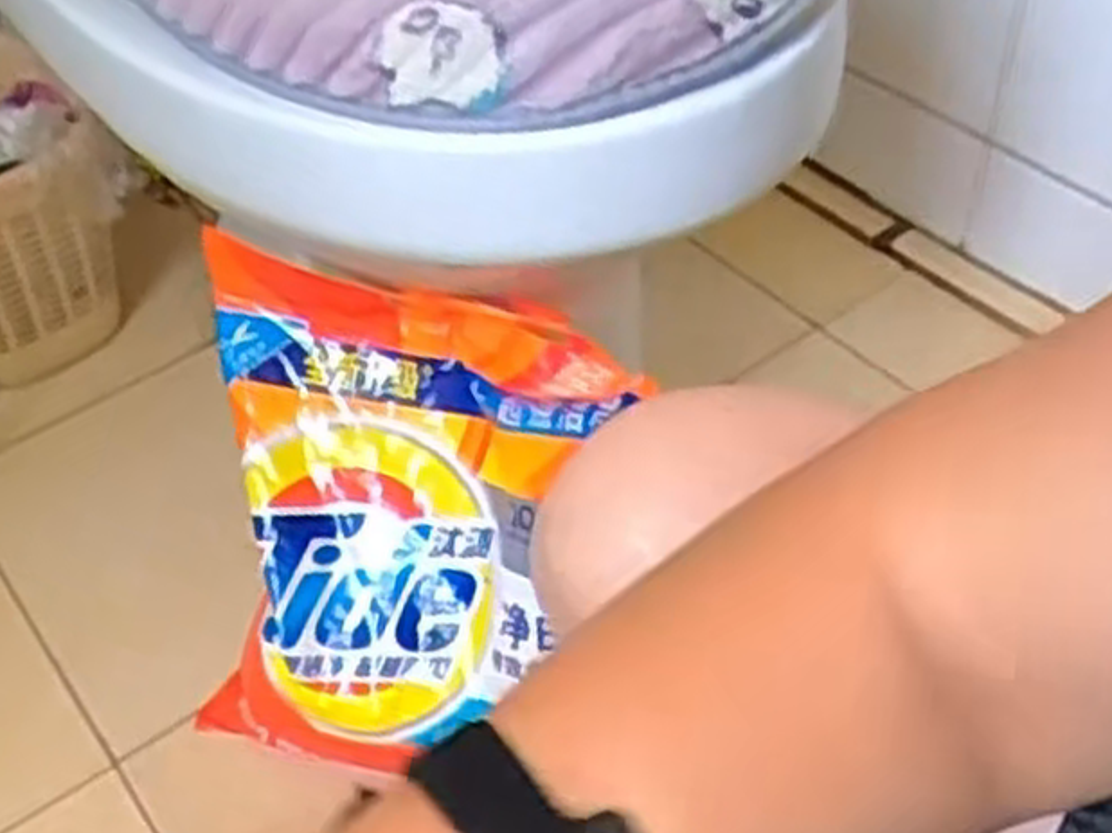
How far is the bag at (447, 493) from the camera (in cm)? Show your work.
Endpoints: (377, 285), (377, 772)
Real size ≈ 27.0 cm
Apparent size = 772 − 285 = 487 px
Focal length ≈ 1390 px
Depth = focal length × real size ÷ apparent size = 1390 × 27.0 ÷ 487 = 77.1 cm
